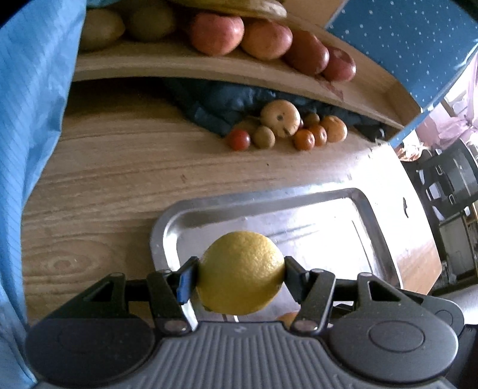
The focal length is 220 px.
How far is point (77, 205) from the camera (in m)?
0.16
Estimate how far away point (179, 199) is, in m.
0.20
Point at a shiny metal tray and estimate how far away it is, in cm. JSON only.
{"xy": [367, 209], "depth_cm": 29.1}
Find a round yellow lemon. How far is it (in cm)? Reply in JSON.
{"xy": [241, 272], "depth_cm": 11.5}
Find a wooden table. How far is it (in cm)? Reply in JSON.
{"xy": [104, 179], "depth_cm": 17.6}
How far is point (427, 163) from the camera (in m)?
1.22
